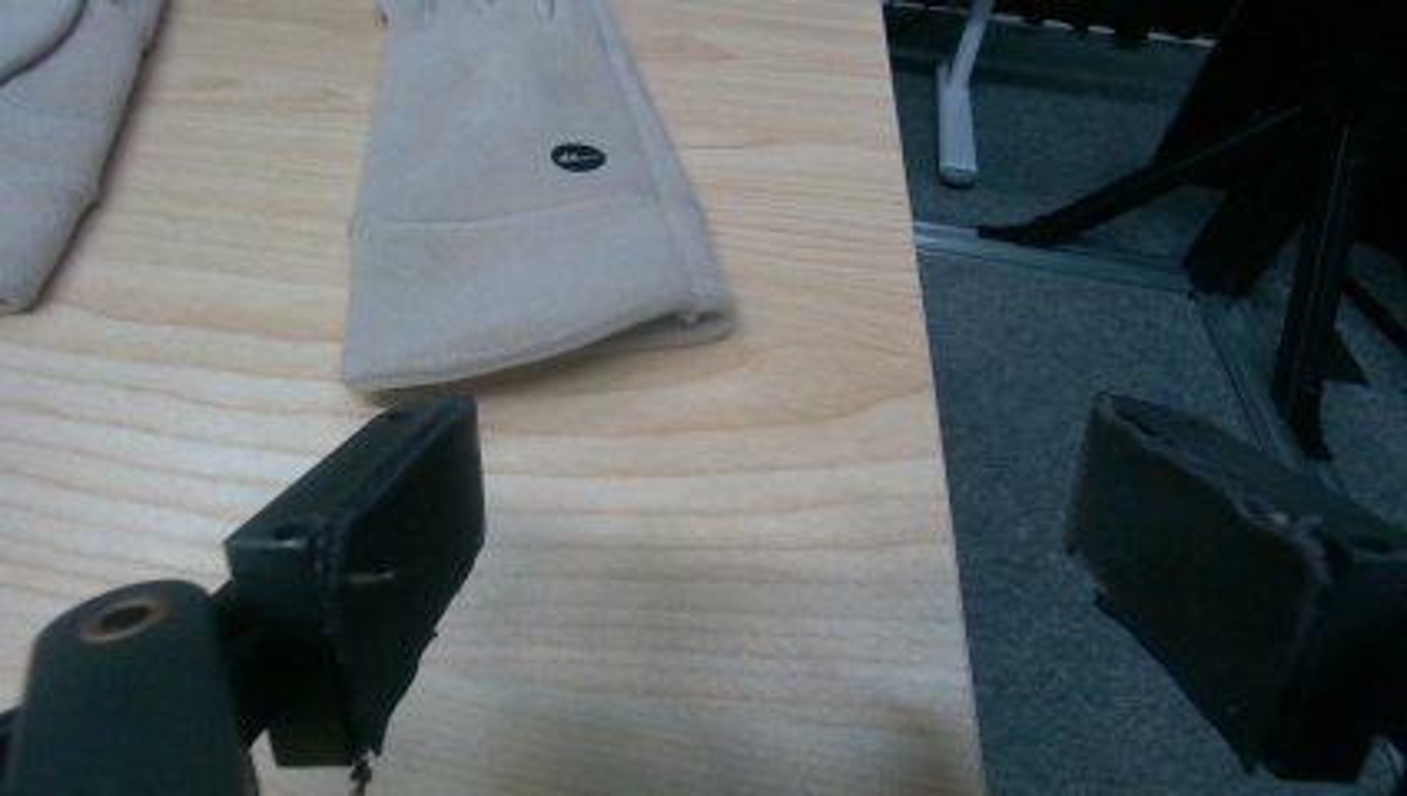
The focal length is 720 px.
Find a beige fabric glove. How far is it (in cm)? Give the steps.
Pixel: (529, 237)
Opposite edges: (363, 195), (691, 195)
Apparent size = 691 - 363 = 328 px
Actual size: about 8.7 cm
Depth = focal length * actual size / apparent size = 720 * 8.7 / 328 = 19.1 cm
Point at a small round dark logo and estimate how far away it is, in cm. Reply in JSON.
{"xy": [579, 157], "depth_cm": 19.8}
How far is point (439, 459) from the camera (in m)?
0.083
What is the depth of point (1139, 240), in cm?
133.0
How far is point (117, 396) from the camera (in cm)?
15.1
